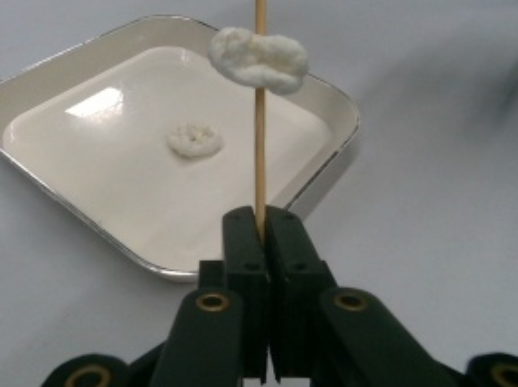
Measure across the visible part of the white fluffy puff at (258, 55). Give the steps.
Physical size ≈ 1.4 cm
Edges: (251, 85), (264, 36)
Size in the image = √((264 - 251)² + (85 - 36)²) = 51 px
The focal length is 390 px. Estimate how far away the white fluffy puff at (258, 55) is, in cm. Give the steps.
Distance = focal length × physical size / size in the image = 390 × 1.4 / 51 = 10.7 cm
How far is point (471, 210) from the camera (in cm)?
19.6
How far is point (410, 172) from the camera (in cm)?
20.9
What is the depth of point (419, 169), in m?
0.212
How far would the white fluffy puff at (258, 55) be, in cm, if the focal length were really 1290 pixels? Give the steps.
Distance = focal length × physical size / size in the image = 1290 × 1.4 / 51 = 35.4 cm
